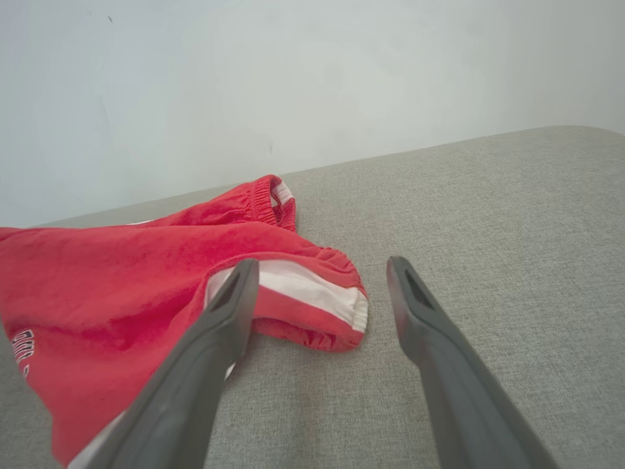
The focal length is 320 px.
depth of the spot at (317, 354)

Maybe 18.1 centimetres.

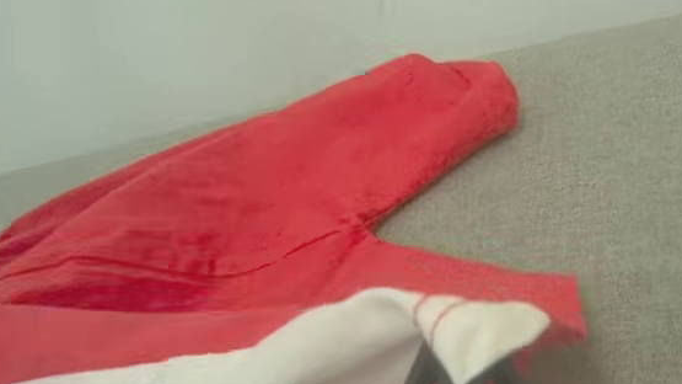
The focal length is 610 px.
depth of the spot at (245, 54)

Maybe 65.2 centimetres.

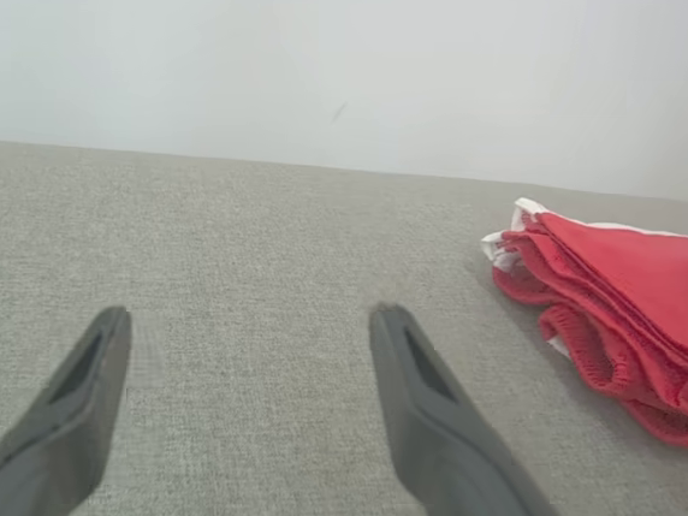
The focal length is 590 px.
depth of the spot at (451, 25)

Maybe 63.1 centimetres.

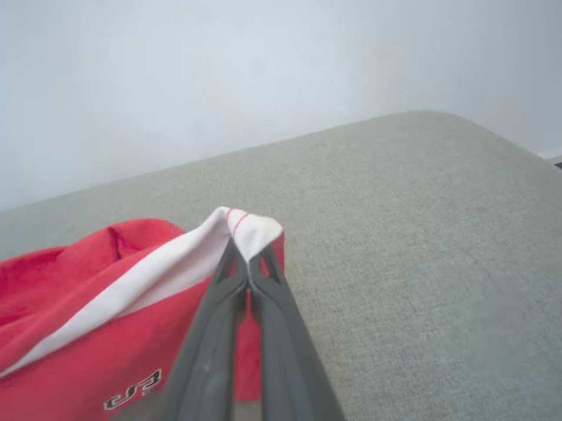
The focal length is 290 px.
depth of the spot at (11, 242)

Maybe 30.9 centimetres.

